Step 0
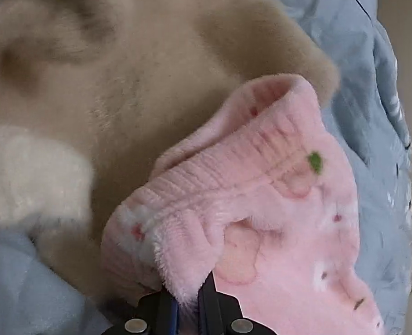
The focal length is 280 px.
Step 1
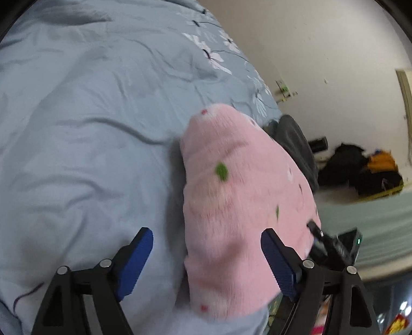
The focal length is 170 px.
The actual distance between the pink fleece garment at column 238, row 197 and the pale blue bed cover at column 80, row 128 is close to 6.1 in.
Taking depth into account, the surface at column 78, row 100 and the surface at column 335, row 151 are 86.6 in apart.
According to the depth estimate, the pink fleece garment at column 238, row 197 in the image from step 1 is 5.4 in from the camera.
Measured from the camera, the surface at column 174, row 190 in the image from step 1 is 7.3 in away.
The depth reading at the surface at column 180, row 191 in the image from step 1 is 7.5 in.
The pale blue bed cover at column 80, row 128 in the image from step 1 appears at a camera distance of 4.7 in.
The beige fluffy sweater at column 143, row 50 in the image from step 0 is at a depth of 7.1 in.
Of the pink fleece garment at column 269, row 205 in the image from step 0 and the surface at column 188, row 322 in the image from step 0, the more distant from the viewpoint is the pink fleece garment at column 269, row 205 in the image from step 0.
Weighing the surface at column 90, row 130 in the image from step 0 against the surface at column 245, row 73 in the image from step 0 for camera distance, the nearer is the surface at column 90, row 130 in the image from step 0.
